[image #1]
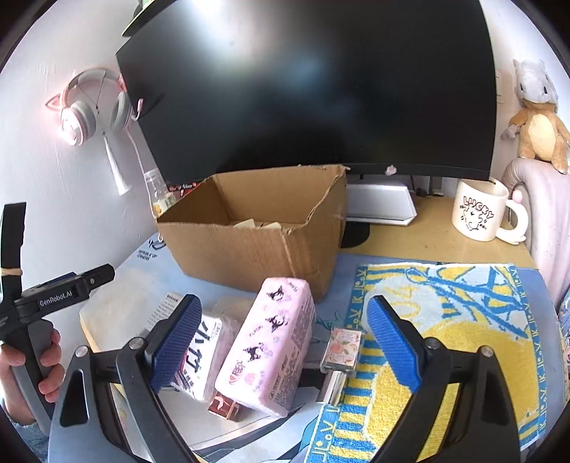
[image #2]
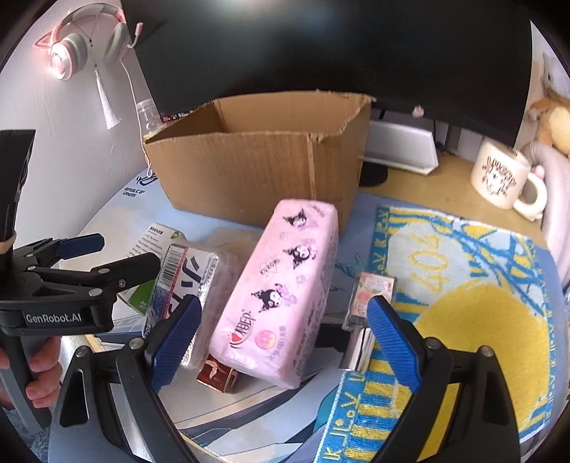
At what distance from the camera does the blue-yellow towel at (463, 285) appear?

about 14.6 centimeters

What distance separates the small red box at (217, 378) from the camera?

about 11.3 centimeters

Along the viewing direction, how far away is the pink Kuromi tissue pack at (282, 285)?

about 10.3 centimeters

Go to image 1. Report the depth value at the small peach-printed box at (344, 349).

about 16.4 centimeters

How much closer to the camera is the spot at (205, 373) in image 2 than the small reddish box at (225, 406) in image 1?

2.3 centimeters

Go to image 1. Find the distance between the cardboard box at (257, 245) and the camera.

about 19.8 centimeters

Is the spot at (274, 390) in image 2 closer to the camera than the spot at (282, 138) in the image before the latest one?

yes

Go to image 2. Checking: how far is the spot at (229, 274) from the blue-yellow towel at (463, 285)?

about 20.0 centimeters

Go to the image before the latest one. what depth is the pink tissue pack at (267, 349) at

about 13.5 centimeters

